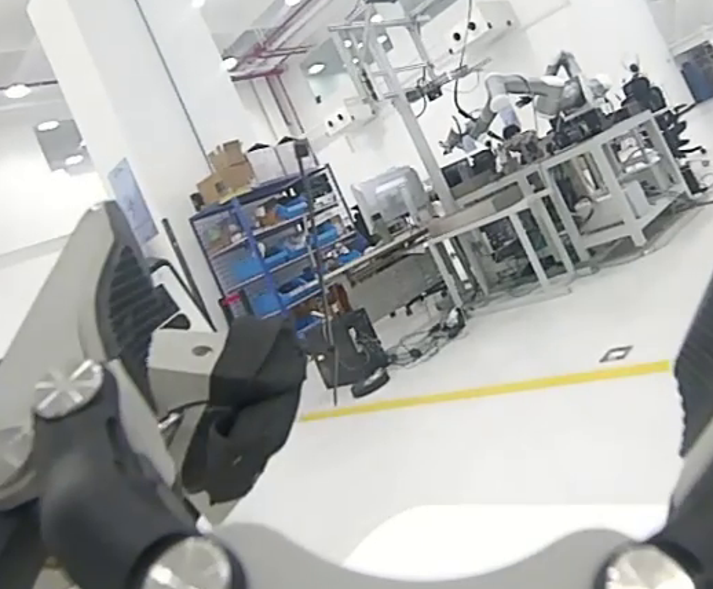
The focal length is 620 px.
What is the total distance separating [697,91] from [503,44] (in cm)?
202.9

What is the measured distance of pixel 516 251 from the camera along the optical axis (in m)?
4.382

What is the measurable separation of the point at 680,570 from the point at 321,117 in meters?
6.207

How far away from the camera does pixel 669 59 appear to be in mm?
5422

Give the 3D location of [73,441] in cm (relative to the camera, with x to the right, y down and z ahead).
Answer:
(-3.3, 1.6, 8.3)

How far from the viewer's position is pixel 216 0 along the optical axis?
18.290 ft

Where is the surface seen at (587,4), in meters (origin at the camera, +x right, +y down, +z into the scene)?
(2.310, -2.895, 5.454)

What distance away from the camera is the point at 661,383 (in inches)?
86.28

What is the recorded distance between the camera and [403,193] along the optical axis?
4.485 m

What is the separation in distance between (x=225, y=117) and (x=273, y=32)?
255.6 cm

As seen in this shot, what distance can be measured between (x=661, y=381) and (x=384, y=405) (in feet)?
5.308

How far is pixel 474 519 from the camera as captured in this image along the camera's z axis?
0.611 m

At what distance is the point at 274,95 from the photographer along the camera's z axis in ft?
20.356

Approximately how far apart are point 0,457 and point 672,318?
2930mm

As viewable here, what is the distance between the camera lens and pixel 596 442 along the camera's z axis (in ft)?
6.780

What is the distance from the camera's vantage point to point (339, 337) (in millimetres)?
4193

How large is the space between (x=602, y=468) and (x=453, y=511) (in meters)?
1.468

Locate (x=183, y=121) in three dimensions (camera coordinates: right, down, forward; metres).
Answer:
(-1.107, -1.155, 3.973)
